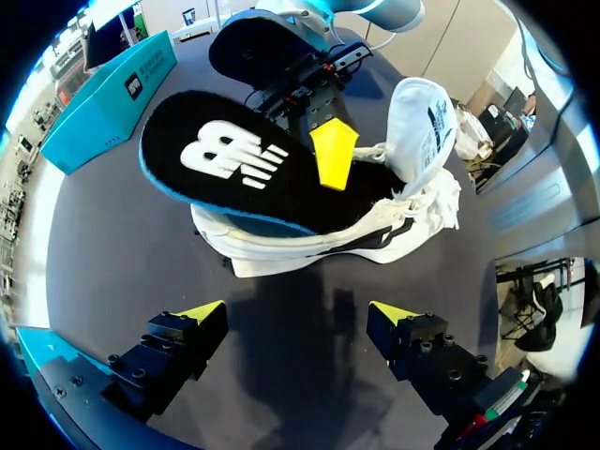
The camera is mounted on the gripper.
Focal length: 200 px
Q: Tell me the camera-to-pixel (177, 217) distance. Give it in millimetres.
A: 212 mm.
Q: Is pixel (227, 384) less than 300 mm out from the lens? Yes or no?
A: yes
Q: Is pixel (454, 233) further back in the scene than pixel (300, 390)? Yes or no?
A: yes
